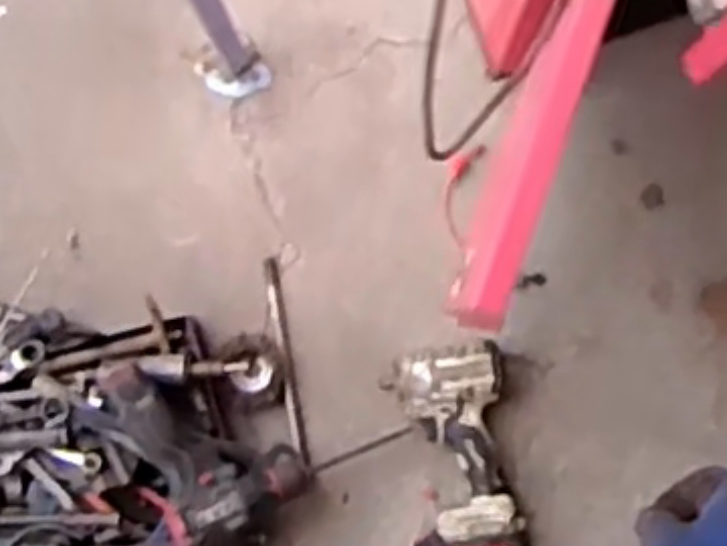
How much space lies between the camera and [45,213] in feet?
4.127

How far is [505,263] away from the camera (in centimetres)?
72.9

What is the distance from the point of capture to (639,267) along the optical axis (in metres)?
1.276

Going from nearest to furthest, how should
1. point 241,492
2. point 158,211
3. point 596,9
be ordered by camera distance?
1. point 596,9
2. point 241,492
3. point 158,211

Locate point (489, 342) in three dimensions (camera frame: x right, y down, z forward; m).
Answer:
(0.122, 0.068, 1.232)

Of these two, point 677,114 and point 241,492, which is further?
point 677,114

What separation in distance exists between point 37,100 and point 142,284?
22.7cm

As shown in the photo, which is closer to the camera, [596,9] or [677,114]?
[596,9]

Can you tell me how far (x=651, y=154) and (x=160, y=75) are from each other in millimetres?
499

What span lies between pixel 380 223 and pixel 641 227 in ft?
0.847

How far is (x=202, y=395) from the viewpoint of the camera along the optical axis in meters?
1.216

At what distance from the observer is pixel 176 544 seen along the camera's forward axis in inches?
44.66

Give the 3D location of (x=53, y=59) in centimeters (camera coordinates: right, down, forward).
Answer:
(-32.0, -21.9, 129.0)

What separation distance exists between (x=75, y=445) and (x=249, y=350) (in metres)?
0.194

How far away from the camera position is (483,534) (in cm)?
119.3

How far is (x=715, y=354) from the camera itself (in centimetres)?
125.8

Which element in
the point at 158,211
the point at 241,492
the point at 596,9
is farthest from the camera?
the point at 158,211

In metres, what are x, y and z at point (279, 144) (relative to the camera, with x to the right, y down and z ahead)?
(-0.087, -0.131, 1.294)

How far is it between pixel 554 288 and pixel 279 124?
0.324 m

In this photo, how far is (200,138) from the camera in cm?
128.2

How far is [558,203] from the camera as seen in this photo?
128.1 cm

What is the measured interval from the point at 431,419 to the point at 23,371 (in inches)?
15.81
